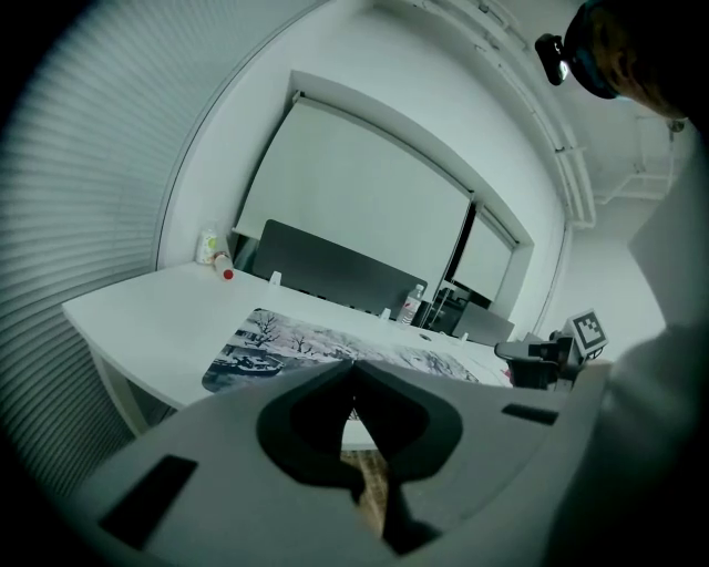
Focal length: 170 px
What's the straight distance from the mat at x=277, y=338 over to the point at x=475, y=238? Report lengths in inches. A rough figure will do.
58
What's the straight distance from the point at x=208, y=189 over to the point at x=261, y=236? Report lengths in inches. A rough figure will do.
11
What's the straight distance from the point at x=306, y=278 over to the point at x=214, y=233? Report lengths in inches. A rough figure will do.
16
